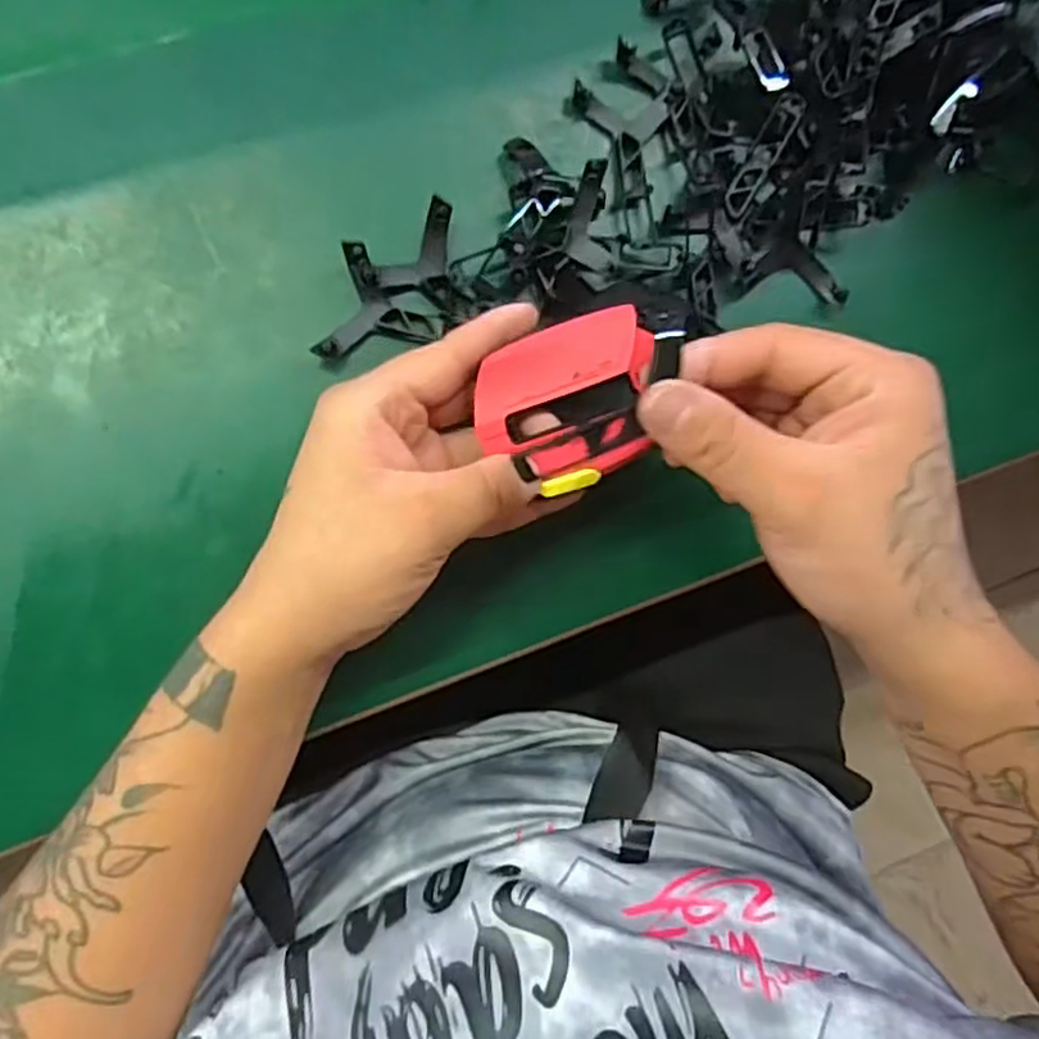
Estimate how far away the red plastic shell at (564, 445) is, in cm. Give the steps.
Opposite edges: (564, 321), (564, 493)
Real span ~ 7.0 cm
Apparent span = 493 - 321 = 172 px
Focal length ~ 810 px
Distance = focal length * real span / apparent span = 810 * 7.0 / 172 = 33.0 cm
